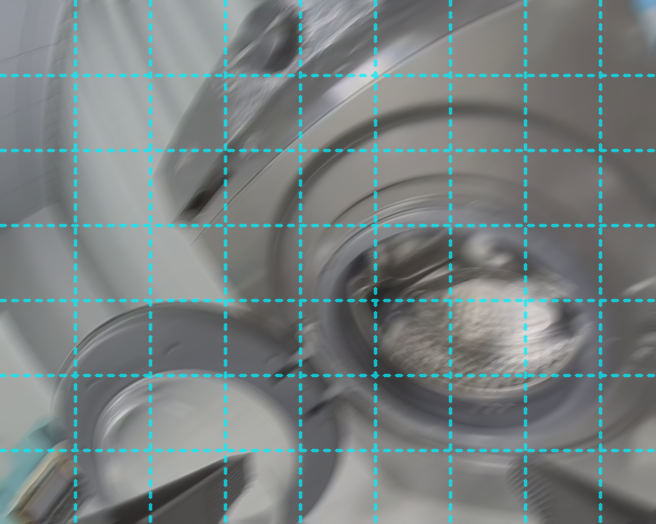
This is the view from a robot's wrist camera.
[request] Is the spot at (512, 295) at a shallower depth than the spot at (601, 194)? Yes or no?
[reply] No.
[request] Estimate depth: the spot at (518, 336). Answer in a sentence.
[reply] Looking through the camera, the spot at (518, 336) is about 434 millimetres away.
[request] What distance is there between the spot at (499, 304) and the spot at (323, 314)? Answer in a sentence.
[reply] Between the spot at (499, 304) and the spot at (323, 314), the distance is 367 millimetres.
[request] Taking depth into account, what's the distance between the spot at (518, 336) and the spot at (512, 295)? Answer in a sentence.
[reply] The straight-line distance between the spot at (518, 336) and the spot at (512, 295) is 81 millimetres.
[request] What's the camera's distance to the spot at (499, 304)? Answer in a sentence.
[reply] From the viewpoint of this photo, the spot at (499, 304) is 483 millimetres away.
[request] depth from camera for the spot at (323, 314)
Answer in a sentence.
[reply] In camera coordinates, the spot at (323, 314) has a depth of 336 millimetres.
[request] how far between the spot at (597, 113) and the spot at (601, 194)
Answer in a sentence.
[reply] A string stretched from the spot at (597, 113) to the spot at (601, 194) would measure 53 millimetres.
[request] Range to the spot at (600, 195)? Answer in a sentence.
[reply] In this image, the depth of the spot at (600, 195) is roughly 136 millimetres.
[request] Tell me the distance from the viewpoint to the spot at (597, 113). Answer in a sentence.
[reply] The spot at (597, 113) is at a depth of 116 millimetres.
